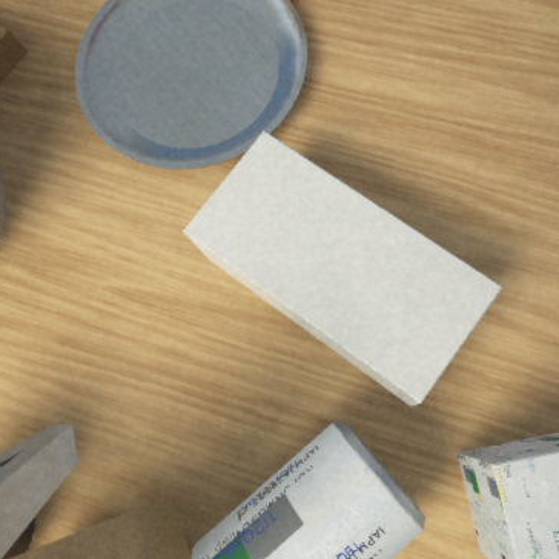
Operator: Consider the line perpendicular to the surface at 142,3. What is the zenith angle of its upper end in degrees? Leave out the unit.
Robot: 23
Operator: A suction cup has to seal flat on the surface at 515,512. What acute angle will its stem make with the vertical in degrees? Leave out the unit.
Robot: 1
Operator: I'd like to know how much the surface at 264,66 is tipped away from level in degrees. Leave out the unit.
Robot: 0
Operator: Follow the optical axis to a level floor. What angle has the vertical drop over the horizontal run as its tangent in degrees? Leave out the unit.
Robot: 72
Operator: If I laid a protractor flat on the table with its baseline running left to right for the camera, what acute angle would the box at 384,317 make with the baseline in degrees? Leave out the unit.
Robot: 38
